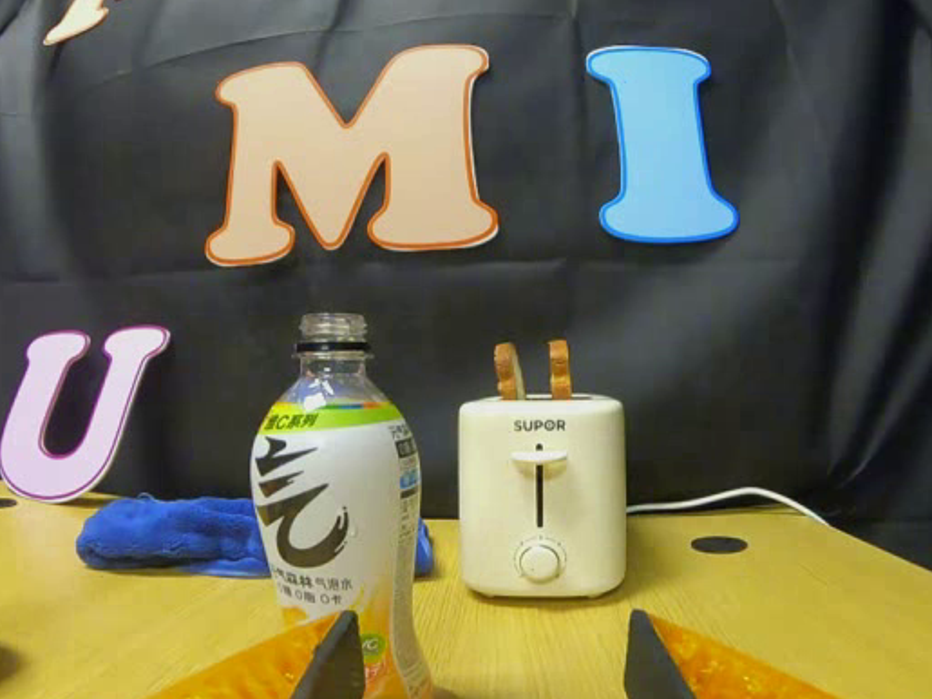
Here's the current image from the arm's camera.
Quick check: width of the white toaster seen at 545,469?
[A] 5 in [B] 3 in
Answer: A
So how far away from us is the white toaster seen at 545,469 in this picture?
[A] 31 in [B] 8 in [C] 60 in [D] 16 in
Answer: D
